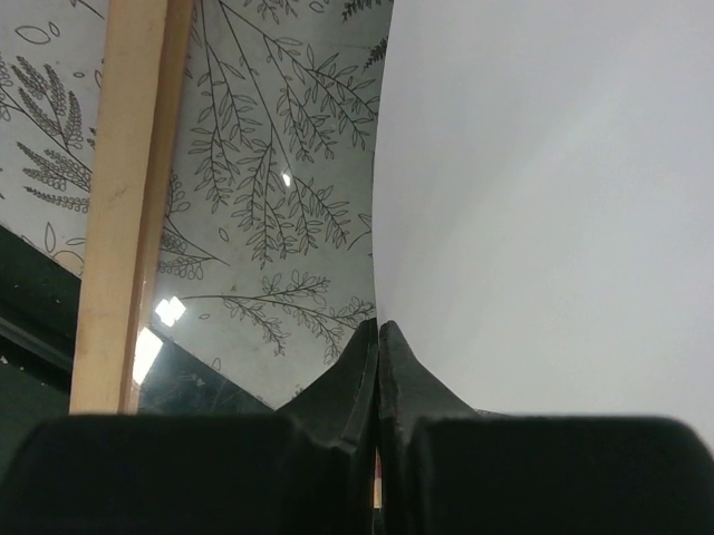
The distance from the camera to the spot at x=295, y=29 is 17.1 centimeters.
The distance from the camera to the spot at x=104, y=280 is 16.0 centimeters.
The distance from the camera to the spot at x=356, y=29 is 17.5 centimeters.
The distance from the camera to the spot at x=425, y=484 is 3.1 centimeters.
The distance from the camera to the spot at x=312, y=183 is 18.7 centimeters.
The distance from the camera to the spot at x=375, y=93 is 18.3 centimeters.
